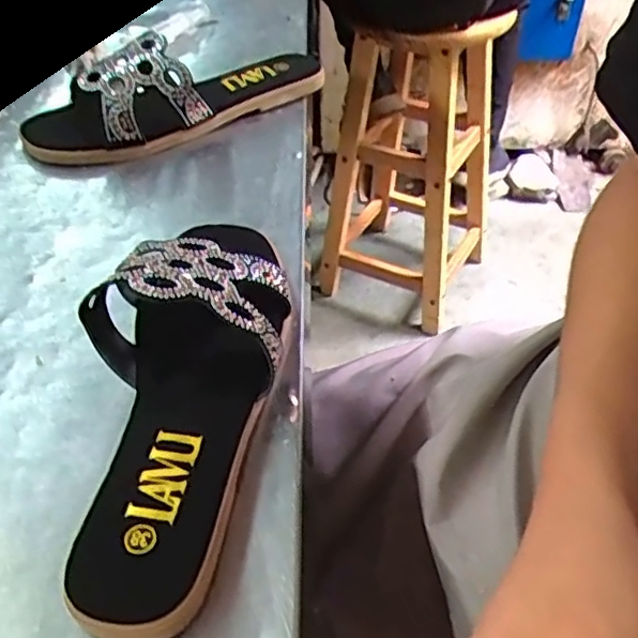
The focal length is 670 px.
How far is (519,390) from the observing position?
0.425m

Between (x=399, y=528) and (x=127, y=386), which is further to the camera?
(x=399, y=528)

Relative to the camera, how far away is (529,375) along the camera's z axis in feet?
1.410

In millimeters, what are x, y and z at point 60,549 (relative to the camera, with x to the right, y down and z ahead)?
(-109, 97, 285)

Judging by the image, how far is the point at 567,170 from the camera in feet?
5.699

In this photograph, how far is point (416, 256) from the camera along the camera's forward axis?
156.2 centimetres

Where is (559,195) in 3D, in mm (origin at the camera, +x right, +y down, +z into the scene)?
(607, -312, 1705)

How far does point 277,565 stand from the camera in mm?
280

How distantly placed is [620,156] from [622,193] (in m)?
1.489

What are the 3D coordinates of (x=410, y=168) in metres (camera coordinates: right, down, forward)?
(0.203, -0.334, 1.497)

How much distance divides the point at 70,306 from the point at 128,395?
85mm

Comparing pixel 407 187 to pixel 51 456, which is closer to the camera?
pixel 51 456

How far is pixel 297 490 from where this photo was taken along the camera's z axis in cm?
30.2

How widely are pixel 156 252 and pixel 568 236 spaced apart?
4.894 feet

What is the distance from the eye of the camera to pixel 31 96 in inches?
21.71

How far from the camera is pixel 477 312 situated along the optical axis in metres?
1.486

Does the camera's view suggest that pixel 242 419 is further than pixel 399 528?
No

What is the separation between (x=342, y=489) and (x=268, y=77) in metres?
0.325

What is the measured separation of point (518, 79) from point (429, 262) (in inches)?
24.51

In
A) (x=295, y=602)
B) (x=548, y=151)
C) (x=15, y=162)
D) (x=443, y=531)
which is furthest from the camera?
(x=548, y=151)

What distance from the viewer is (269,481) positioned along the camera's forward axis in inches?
12.23

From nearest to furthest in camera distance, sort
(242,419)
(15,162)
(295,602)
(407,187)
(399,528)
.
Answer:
(295,602), (242,419), (399,528), (15,162), (407,187)

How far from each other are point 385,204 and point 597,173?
621 millimetres
